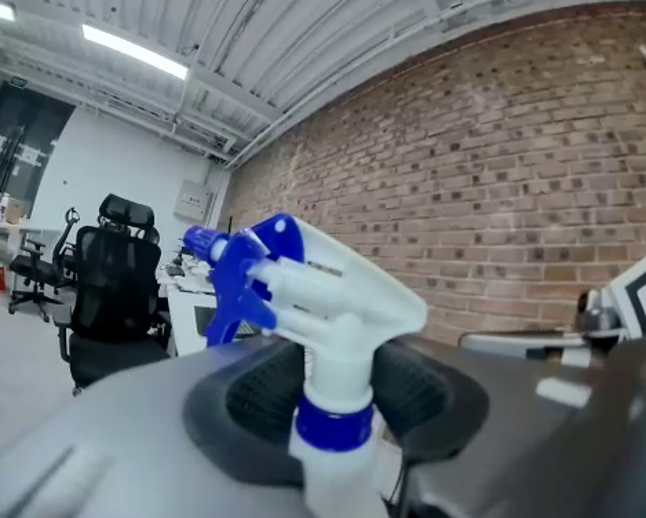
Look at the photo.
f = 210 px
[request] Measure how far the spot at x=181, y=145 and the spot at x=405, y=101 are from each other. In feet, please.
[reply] About 10.7 feet.
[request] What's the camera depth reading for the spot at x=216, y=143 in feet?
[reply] About 8.9 feet.
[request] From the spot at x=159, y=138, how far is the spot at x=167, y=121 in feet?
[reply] About 1.1 feet.
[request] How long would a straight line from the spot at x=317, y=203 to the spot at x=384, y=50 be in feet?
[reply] About 3.6 feet.
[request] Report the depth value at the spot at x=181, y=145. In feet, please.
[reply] About 8.4 feet.
